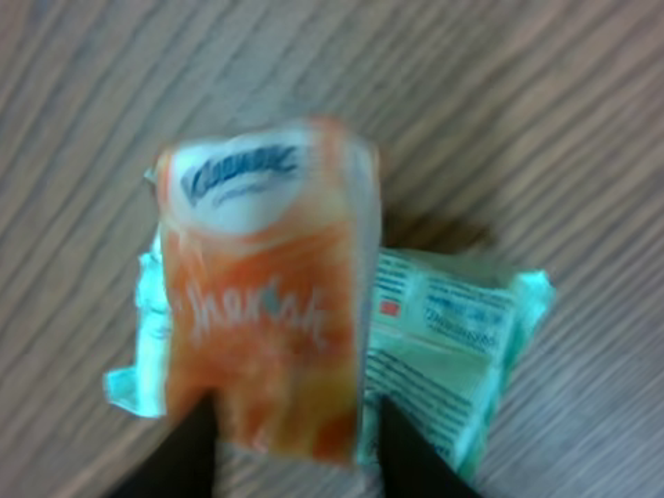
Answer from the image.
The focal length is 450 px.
- the orange Kleenex tissue pack at (267, 192) est. width (m): 0.045
- the orange Kleenex tissue pack at (267, 192) overall length (m): 0.068
- depth reading for the orange Kleenex tissue pack at (267, 192) (m): 0.091
